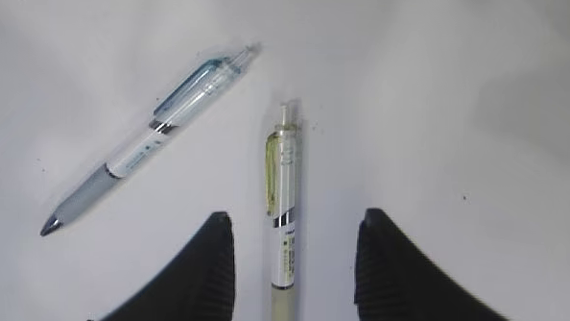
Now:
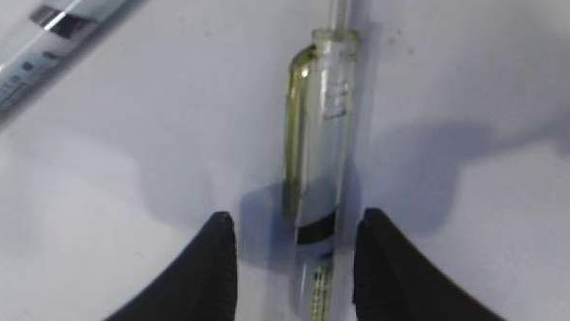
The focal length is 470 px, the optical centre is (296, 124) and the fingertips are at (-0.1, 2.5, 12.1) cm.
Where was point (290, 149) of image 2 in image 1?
[269, 180]
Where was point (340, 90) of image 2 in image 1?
[289, 152]
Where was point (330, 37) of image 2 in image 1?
[282, 128]
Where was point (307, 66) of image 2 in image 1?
[273, 141]
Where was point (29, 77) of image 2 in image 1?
[147, 152]
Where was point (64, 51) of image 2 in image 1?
[164, 140]
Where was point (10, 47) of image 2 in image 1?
[139, 139]
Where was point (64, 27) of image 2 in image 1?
[164, 129]
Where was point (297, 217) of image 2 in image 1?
[272, 214]
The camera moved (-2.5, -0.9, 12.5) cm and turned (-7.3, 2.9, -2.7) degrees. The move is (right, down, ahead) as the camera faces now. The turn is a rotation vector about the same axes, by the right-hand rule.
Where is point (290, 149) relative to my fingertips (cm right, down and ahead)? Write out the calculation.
Match in image 1: (269, 180)
Lens distortion: small
Corrected for the turn = (269, 180) rotated by (7.3, -2.9, 2.7) degrees = (244, 118)
Shift in x = 244 - 290 = -46 px
Pixels from centre = 244 - 296 = -52 px
Depth = (focal length · move right - pixels from centre · move ahead) / shift = (470 · (-2.5) - (-52) · 12.5) / (-46) = (-1175 - (-650)) / (-46) = -525 / (-46) = 11.4 cm
Right of the camera = (x - centre x) · depth / focal length = (290 - 296) · 11.4 / 470 = -0.1 cm
Down from the camera = (y - centre y) · depth / focal length = (149 - 124) · 11.4 / 470 = 0.6 cm
Offset = (right, down, depth) - fingertips = (-0.1, 0.6, 11.4) - (-0.1, 2.5, 12.1) = (0.0, -1.9, -0.7) cm
Would closing now pinch that exact spot? no
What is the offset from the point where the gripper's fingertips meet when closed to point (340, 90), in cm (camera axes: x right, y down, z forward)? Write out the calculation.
Match in image 1: (289, 152)
Lens distortion: small
Corrected for the turn = (289, 152) rotated by (7.3, -2.9, 2.7) degrees = (265, 91)
Shift in x = 265 - 340 = -75 px
Pixels from centre = 265 - 296 = -31 px
Depth = (focal length · move right - pixels from centre · move ahead) / shift = (470 · (-2.5) - (-31) · 12.5) / (-75) = (-1175 - (-387.5)) / (-75) = -787.5 / (-75) = 10.5 cm
Right of the camera = (x - centre x) · depth / focal length = (340 - 296) · 10.5 / 470 = 1.0 cm
Down from the camera = (y - centre y) · depth / focal length = (90 - 124) · 10.5 / 470 = -0.8 cm
Offset = (right, down, depth) - fingertips = (1.0, -0.8, 10.5) - (-0.1, 2.5, 12.1) = (1.1, -3.3, -1.6) cm
Would closing now pinch that exact spot? no
